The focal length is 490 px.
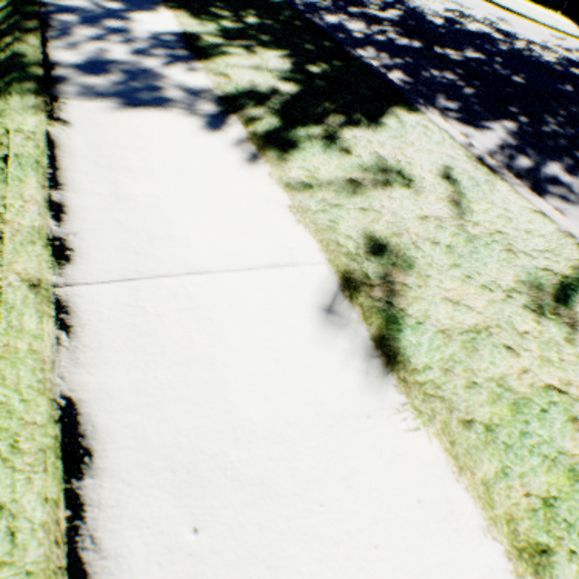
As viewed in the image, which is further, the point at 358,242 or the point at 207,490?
the point at 358,242

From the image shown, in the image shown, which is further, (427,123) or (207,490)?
(427,123)

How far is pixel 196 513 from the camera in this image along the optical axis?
1.44m

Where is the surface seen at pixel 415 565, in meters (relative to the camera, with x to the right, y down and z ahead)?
(0.37, 0.80, 1.42)

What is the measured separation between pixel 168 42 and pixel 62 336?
143 inches

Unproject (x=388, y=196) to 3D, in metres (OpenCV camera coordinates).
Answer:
(0.65, -0.60, 3.12)

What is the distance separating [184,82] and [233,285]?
2.39m

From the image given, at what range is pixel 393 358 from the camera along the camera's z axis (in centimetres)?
203

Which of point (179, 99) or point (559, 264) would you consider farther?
point (179, 99)

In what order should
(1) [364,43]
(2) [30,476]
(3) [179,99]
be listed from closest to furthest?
(2) [30,476] → (3) [179,99] → (1) [364,43]

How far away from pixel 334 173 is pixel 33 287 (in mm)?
1929

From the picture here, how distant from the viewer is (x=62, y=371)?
5.64 ft

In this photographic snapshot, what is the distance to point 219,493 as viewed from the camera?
4.89 feet

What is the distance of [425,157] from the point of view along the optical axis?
3743 mm

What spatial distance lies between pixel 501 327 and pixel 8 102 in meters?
3.07

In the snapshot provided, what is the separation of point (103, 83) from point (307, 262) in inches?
86.4

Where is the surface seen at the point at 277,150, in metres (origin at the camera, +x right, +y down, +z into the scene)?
(-0.06, -0.94, 3.30)

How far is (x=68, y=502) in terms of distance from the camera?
1410 millimetres

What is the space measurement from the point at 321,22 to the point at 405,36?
6.25 ft

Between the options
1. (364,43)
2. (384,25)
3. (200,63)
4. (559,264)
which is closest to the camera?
(559,264)

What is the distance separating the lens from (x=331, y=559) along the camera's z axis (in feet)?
4.58

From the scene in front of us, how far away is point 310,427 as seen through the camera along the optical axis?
67.5 inches

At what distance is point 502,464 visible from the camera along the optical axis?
1.72 metres
